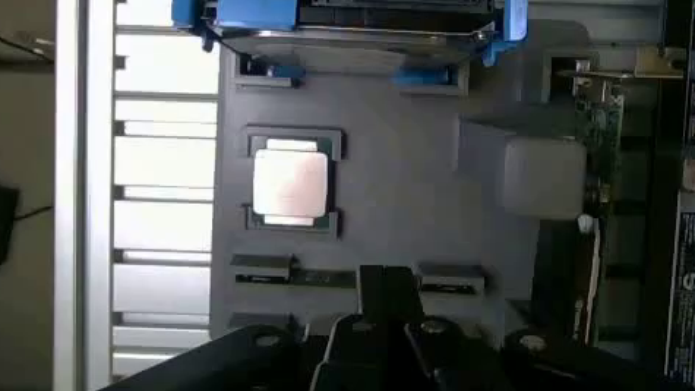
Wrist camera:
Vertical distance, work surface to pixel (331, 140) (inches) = 0.7
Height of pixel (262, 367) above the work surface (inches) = 10.0
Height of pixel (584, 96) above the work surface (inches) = 2.5
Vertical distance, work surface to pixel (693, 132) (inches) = 1.1
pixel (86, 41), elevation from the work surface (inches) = 0.0
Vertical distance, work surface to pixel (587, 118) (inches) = 2.6
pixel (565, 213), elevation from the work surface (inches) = 5.7
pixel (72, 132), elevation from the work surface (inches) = 0.0
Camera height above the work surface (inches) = 13.7
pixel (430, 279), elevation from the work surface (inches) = 0.9
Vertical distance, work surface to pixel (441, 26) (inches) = 6.1
